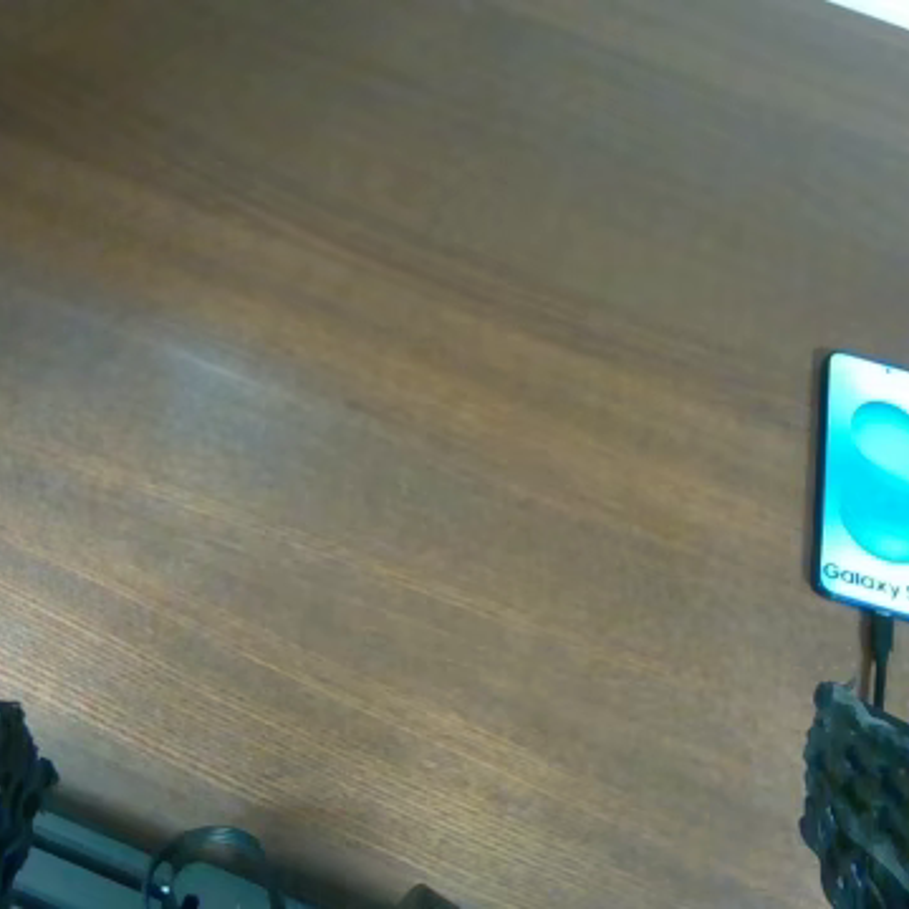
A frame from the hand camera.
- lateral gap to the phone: 250 mm to the right
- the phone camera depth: 446 mm
